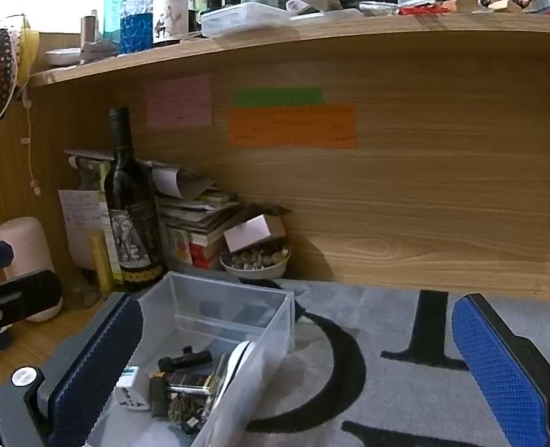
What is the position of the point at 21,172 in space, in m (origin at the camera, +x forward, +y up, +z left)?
(0.493, 0.072, 0.408)

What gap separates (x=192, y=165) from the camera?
2.119 feet

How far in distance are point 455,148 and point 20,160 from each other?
25.97 inches

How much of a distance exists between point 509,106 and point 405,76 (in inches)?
6.03

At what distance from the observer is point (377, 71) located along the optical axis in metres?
0.472

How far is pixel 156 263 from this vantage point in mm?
524

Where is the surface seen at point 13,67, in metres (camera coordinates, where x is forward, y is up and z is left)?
(0.410, 0.218, 0.389)

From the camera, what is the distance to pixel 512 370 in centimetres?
7.1

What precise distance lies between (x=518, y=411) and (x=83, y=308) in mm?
601

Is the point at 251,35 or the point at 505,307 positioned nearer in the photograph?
the point at 251,35

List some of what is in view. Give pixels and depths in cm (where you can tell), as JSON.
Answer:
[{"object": "small black clip", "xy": [185, 359], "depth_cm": 38.6}, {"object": "clear plastic bin", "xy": [239, 410]}, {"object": "white travel adapter", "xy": [132, 392], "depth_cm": 31.6}]

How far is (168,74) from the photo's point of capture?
1.790 feet

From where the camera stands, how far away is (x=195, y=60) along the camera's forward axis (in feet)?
1.276

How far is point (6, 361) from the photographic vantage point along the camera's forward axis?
39.1cm

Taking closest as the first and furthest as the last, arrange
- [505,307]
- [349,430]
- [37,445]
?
[37,445] → [349,430] → [505,307]

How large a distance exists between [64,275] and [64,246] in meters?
0.053

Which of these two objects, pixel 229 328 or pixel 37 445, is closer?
pixel 37 445

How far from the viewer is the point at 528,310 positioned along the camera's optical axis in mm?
388
